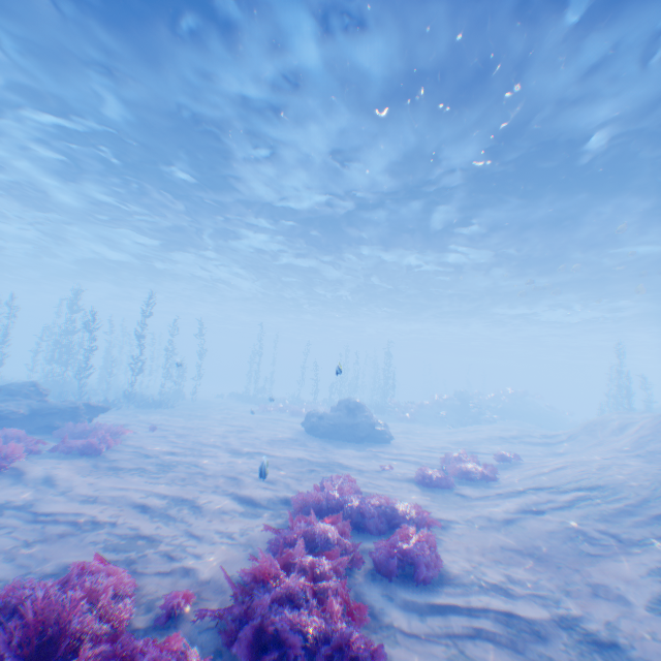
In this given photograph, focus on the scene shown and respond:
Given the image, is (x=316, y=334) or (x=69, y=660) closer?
(x=69, y=660)

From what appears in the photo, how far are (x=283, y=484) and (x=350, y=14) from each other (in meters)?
13.0

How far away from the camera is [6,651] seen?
279 cm

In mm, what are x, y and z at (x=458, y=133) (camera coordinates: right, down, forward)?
(4803, -7409, 12445)

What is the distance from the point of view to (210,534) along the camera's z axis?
6.23 metres

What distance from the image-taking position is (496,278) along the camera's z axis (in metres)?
27.0

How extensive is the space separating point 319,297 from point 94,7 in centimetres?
3097

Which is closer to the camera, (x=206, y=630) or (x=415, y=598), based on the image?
(x=206, y=630)

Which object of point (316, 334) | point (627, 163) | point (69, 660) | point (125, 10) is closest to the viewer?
point (69, 660)

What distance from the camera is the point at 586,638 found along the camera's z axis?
4.38 meters

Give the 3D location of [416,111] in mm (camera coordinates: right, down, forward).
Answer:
(3031, -7715, 11617)

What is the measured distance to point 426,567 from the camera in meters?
5.44

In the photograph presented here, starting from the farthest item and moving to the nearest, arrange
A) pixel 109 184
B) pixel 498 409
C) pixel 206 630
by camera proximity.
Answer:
pixel 498 409, pixel 109 184, pixel 206 630

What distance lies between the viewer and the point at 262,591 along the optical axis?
4.06 m

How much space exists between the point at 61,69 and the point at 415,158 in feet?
43.5

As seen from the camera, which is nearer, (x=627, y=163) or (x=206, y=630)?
(x=206, y=630)

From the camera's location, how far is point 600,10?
8148 mm

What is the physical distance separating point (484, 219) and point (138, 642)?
20.4m

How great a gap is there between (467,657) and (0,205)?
33.2 m

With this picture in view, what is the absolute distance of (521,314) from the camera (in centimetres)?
3750

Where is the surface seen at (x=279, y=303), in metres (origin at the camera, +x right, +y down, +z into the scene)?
(-6.85, -3.67, 44.31)

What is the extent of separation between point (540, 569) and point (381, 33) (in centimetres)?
1314

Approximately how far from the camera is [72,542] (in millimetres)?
5484
